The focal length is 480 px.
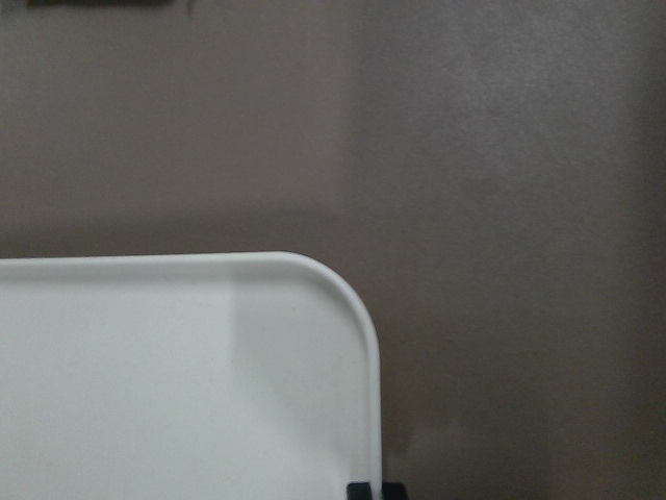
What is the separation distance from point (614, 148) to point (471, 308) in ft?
0.252

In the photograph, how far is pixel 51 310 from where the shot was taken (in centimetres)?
19.4

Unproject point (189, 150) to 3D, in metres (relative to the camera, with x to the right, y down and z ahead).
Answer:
(-0.066, -0.044, 0.218)

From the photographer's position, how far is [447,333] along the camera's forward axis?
184 millimetres

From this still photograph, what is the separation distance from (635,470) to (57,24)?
31.8cm

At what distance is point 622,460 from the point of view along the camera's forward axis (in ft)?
0.546

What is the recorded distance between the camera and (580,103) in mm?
176

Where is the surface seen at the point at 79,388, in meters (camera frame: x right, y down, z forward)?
(-0.099, 0.054, 0.187)

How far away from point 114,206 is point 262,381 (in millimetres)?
115

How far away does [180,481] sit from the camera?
176 mm

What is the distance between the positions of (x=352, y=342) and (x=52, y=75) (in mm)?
203

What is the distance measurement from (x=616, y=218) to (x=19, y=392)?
0.777ft

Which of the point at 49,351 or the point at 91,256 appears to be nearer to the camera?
the point at 49,351

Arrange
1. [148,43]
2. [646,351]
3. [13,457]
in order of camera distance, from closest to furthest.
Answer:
1. [646,351]
2. [13,457]
3. [148,43]

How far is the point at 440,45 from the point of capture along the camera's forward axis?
0.626 feet

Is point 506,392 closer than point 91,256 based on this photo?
Yes

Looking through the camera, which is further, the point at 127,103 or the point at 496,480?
the point at 127,103

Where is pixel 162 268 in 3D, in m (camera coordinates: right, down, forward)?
(-0.066, 0.008, 0.185)

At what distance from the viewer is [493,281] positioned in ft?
0.594

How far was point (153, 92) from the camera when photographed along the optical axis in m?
0.225

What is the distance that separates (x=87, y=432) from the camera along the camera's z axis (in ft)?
0.604

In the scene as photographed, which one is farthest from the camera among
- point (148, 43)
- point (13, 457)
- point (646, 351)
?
point (148, 43)

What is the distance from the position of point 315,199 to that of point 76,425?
0.422ft
